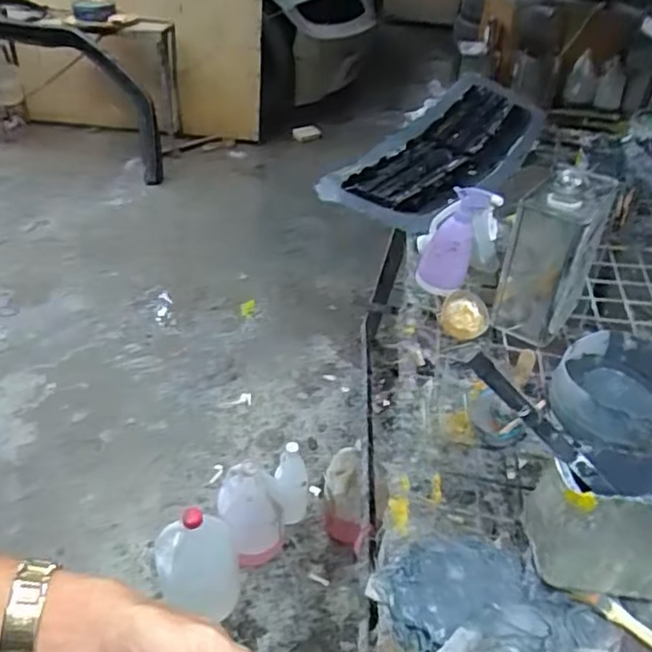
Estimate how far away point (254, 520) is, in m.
1.396
